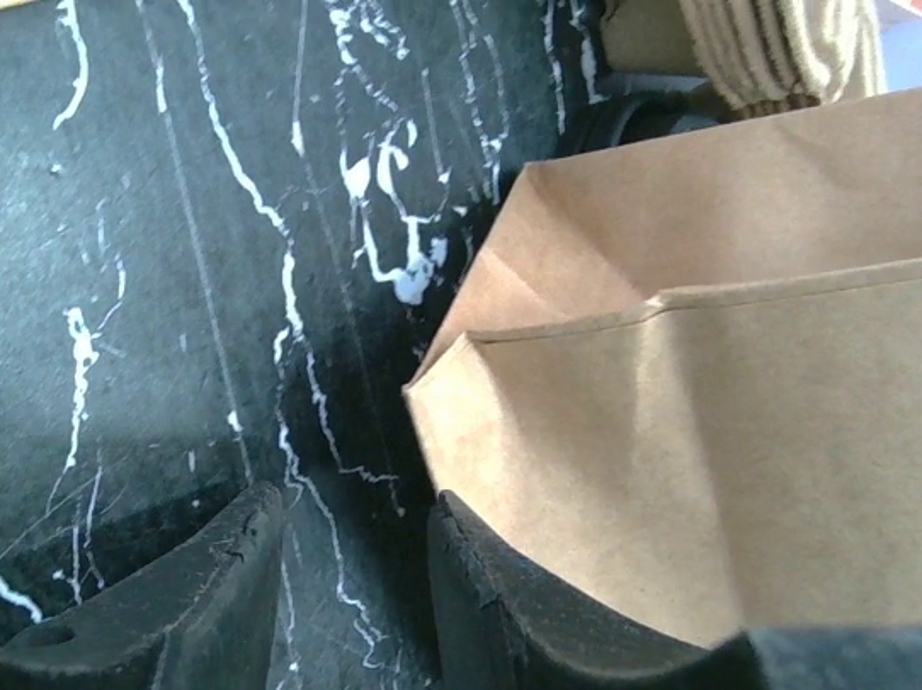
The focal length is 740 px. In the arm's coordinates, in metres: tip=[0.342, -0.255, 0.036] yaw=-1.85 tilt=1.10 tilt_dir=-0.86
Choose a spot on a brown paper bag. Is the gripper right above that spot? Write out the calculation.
Brown paper bag: pixel (756, 386)
Spot straight below the gripper: (286, 492)
Error right in the picture ≈ 0.044 m
Error up in the picture ≈ 0.023 m
Picture right, in the arm's axes = (cos(yaw), sin(yaw)) = (cos(-1.85), sin(-1.85)) = (-0.276, -0.961)
Picture up, in the arm's axes = (-sin(yaw), cos(yaw)) = (0.961, -0.276)
Move = error right × picture right + error up × picture up = 0.044 × (-0.276, -0.961) + 0.023 × (0.961, -0.276) = (0.010, -0.049) m
Target = tip + move = (0.342, -0.255) + (0.010, -0.049) = (0.352, -0.304) m
Distance to move = √(0.010² + (-0.049)²) = 0.050 m
Lined up (within 0.02 m)? 0.050 ≥ 0.02, so no
